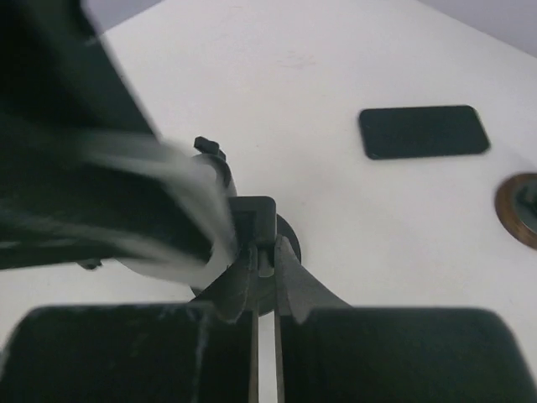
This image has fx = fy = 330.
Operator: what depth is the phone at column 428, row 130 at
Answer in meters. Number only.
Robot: 0.385
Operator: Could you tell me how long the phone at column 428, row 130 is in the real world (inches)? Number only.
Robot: 5.7
